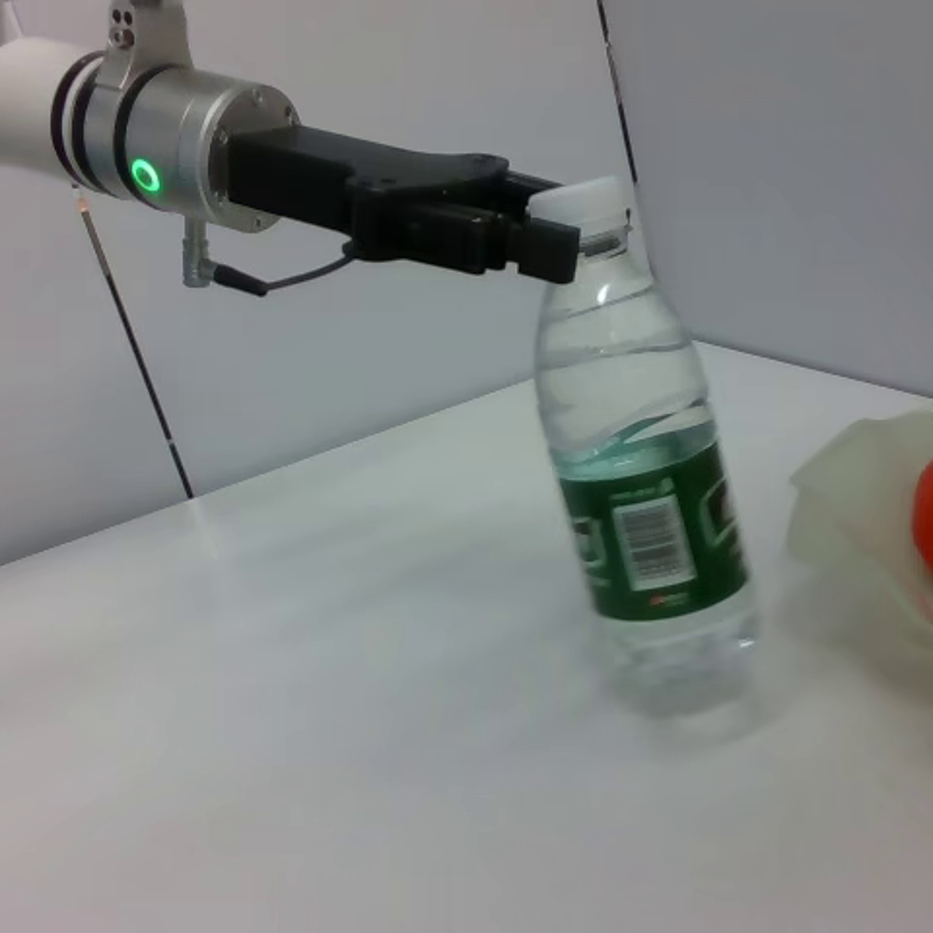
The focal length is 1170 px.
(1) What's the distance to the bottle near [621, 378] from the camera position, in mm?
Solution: 426 mm, roughly.
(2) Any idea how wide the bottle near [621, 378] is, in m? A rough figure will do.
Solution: Maybe 0.06 m.
